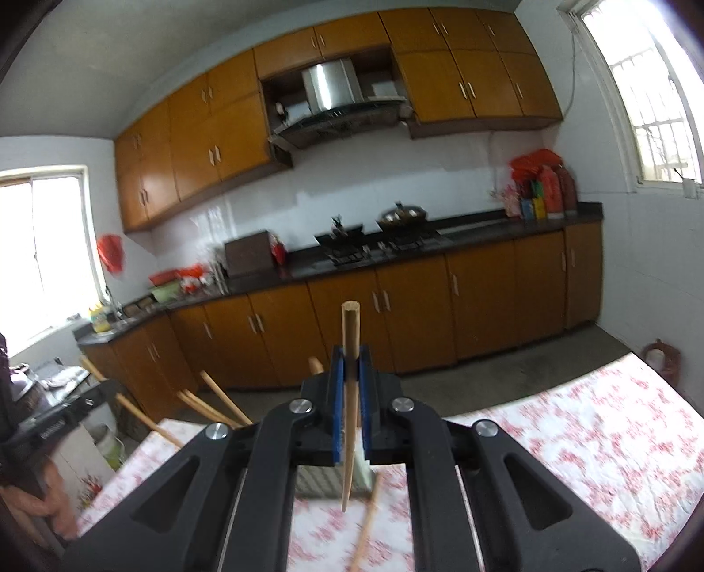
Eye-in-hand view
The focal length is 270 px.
<question>So how far away from us is the spot at (206,83) in this picture?</question>
<answer>1.32 m or so.</answer>
<question>So how far away from us is the holder at pixel (330,482) in this picture?</question>
<answer>0.30 m or so.</answer>
<question>So how far away from us is the spot at (152,191) in this picture?</question>
<answer>1.57 m or so.</answer>
